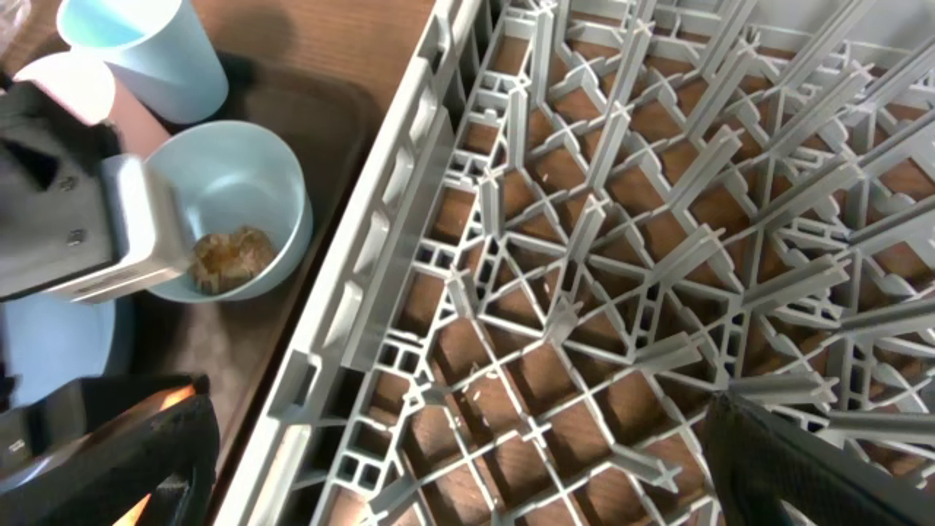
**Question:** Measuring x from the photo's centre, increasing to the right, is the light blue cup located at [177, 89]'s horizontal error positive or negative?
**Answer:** negative

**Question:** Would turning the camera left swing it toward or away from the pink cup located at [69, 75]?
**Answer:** toward

